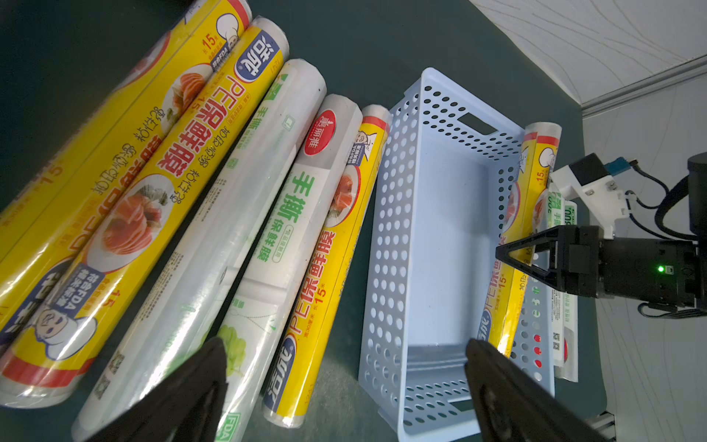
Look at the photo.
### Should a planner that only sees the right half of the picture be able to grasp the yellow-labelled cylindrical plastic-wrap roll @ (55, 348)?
no

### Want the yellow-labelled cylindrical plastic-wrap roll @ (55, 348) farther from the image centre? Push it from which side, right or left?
right

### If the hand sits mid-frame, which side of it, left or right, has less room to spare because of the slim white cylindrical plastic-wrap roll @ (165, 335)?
left

